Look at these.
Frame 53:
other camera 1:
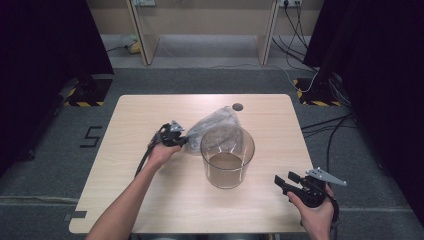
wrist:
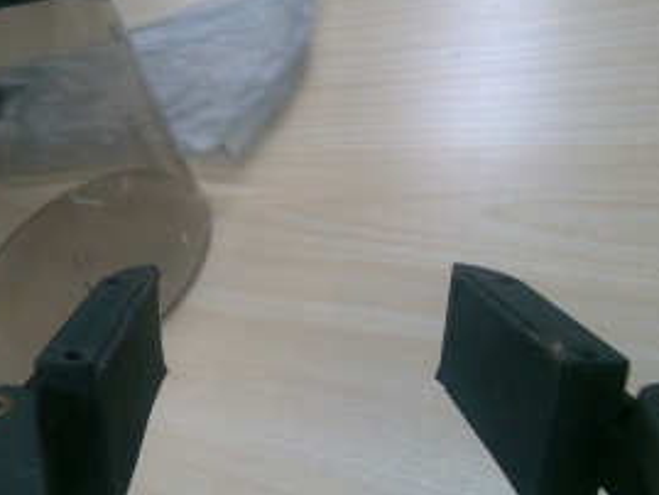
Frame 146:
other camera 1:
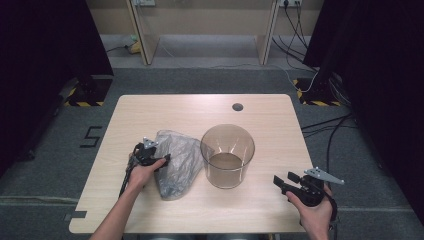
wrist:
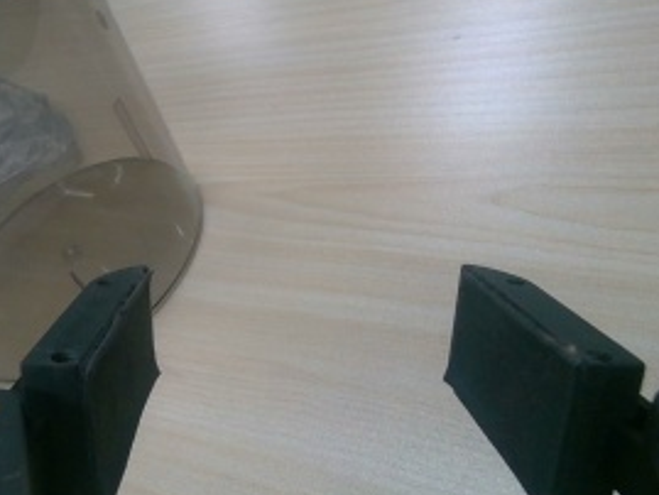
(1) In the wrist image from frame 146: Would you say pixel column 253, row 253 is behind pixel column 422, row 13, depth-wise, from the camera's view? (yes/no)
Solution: no
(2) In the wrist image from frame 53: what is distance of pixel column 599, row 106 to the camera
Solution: It's 25 centimetres away.
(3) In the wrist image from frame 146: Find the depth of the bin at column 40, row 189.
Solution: About 17 centimetres.
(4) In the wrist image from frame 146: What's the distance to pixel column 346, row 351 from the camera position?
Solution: It's about 19 centimetres away.
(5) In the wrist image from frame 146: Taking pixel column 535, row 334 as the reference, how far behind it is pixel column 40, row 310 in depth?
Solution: Looks like 11 centimetres.
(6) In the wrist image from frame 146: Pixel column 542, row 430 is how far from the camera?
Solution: Maybe 8 centimetres.
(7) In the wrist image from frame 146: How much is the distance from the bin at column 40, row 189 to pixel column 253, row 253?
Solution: The distance is about 9 centimetres.
